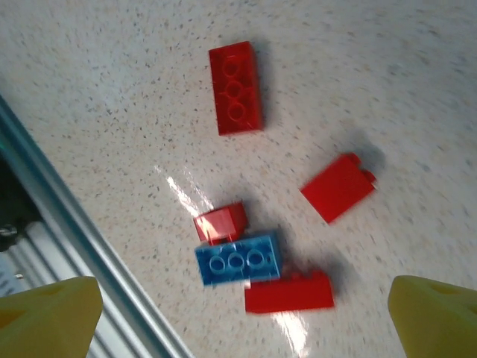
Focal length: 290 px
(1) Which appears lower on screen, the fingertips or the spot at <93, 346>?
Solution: The spot at <93, 346> is lower in the picture.
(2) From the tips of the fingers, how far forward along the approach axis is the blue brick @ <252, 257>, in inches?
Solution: That'd be 4.2 in.
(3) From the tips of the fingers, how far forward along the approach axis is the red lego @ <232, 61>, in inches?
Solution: That'd be 6.4 in.
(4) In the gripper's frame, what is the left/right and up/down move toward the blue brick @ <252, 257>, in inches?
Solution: It's 0.3 in right and 3.1 in down.
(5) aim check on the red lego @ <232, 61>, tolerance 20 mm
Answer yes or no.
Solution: no
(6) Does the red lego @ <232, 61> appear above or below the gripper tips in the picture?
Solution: In the picture, the red lego @ <232, 61> is above the gripper tips.
